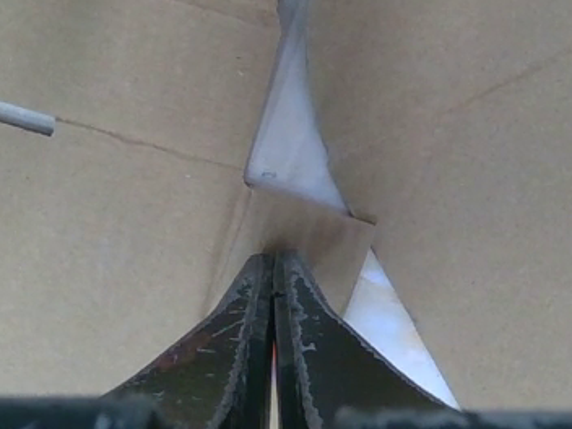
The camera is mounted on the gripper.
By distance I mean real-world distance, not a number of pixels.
Measure how far point 511,394 and point 135,99 are from each other. Reply in plain English. The distance is about 0.106m.
Measure how far point 389,85 and point 517,351 are from each other. Reply in plain English. The distance is about 0.068m.
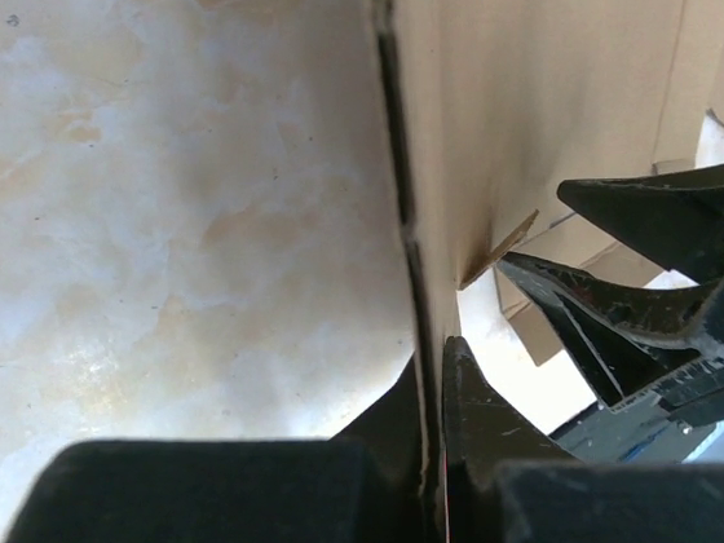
Measure how far point 197,244 and point 599,20 are from each other. Reply in plain English. The distance is about 0.205m.
Measure how far point 689,26 and point 101,163 are from each other. Reply in plain English. The distance is about 0.296m.
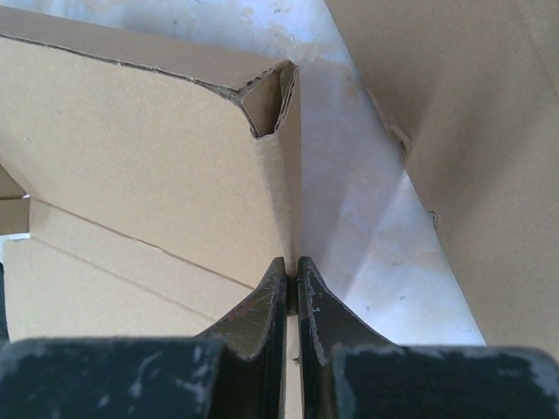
Measure how far point 419,218 and point 129,24 are from each other. Reply in plain English. The distance is about 0.191m.
Measure how far point 141,214 and point 326,99 are from each other. Reply in plain English. The distance is about 0.127m.
